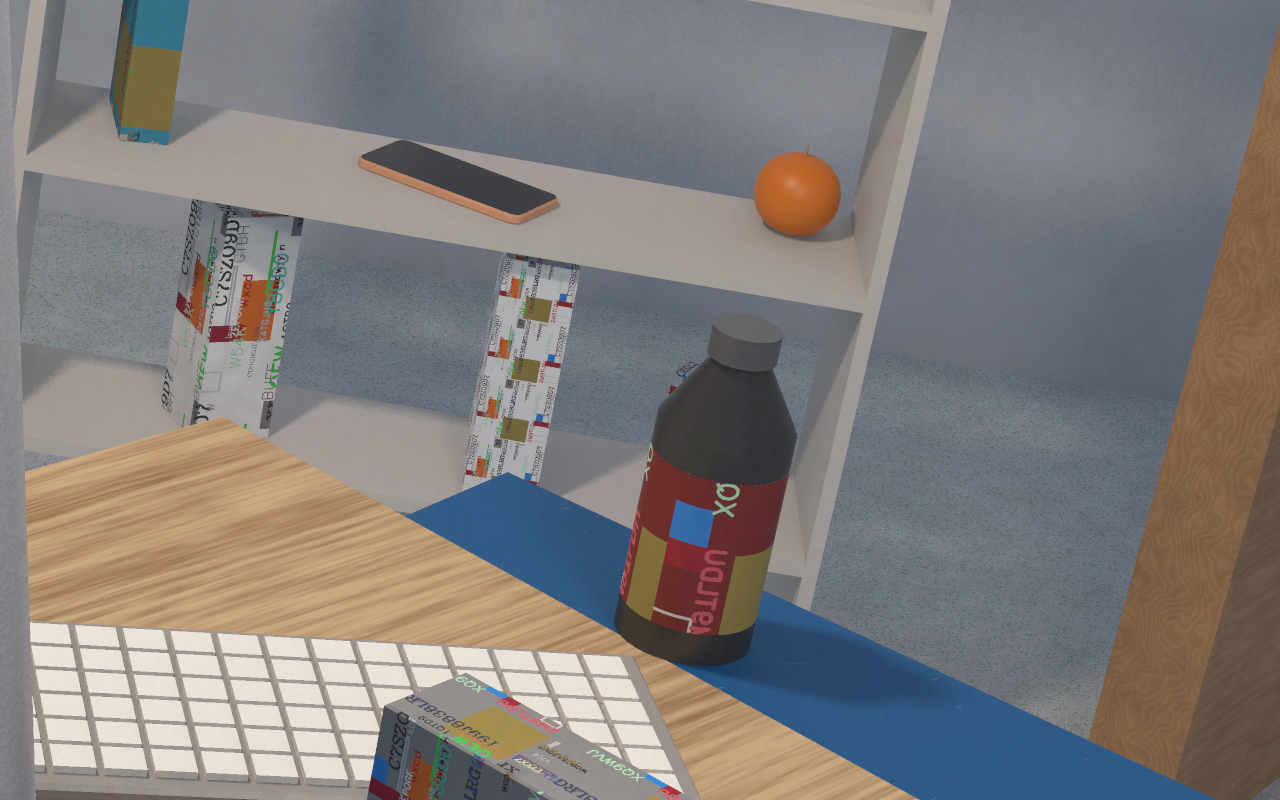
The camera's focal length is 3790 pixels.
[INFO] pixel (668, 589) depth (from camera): 1.59m
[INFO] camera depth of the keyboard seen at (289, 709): 1.47m
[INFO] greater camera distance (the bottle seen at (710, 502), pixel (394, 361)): Pixel (394, 361)
